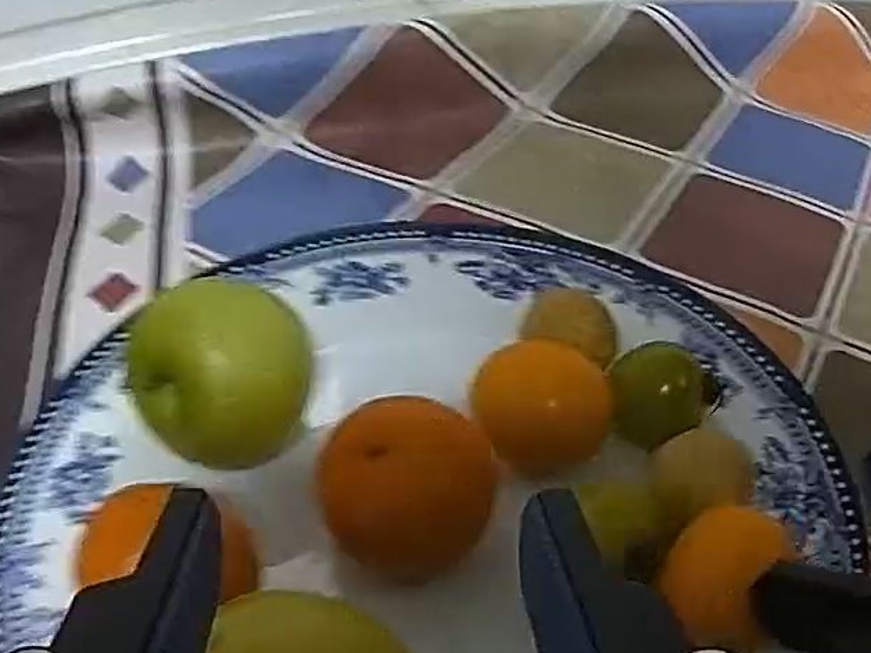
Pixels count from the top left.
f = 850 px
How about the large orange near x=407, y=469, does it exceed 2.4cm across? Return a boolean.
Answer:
True
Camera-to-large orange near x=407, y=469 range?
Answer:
18.2cm.
